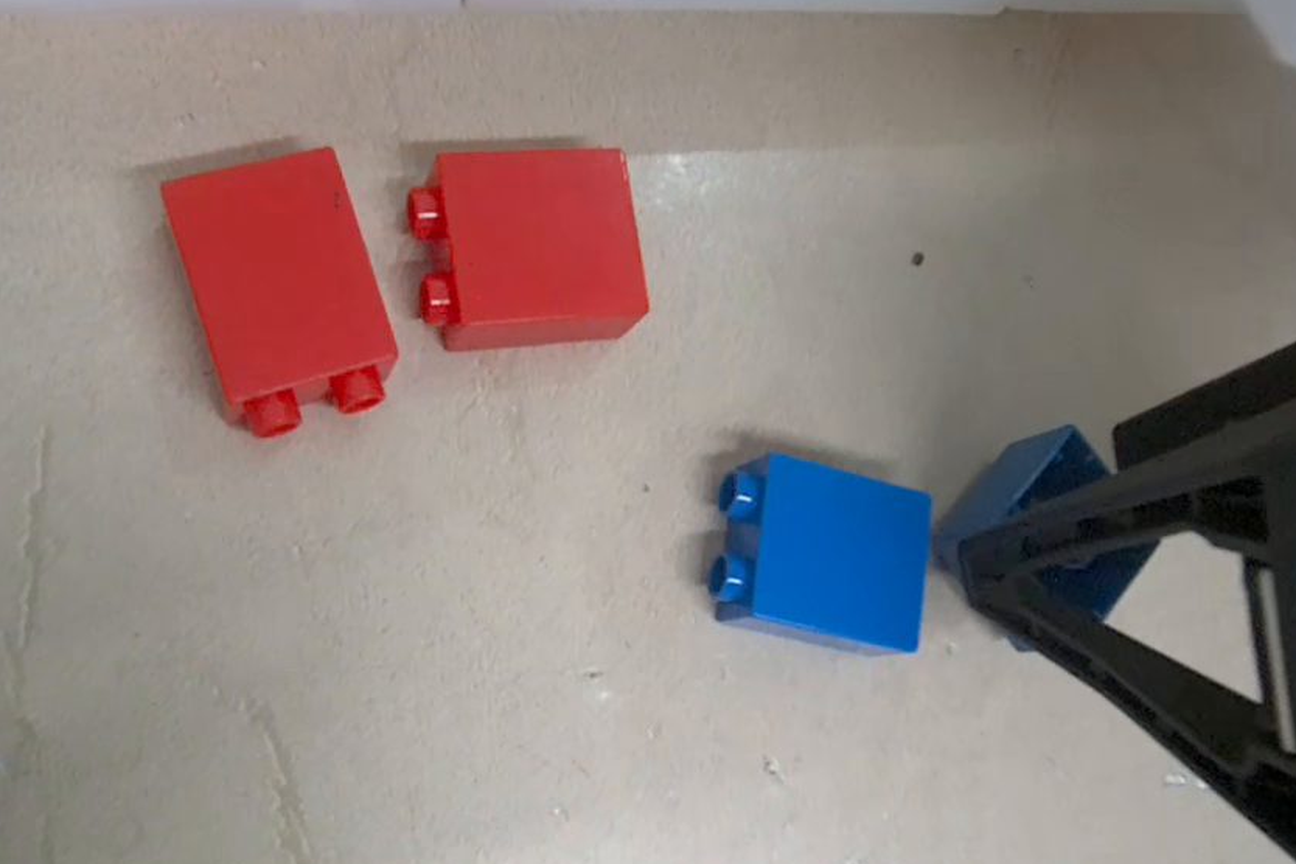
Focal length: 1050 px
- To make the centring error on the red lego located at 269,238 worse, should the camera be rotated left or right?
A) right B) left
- A) right
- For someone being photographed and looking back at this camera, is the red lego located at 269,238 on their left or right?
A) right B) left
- A) right
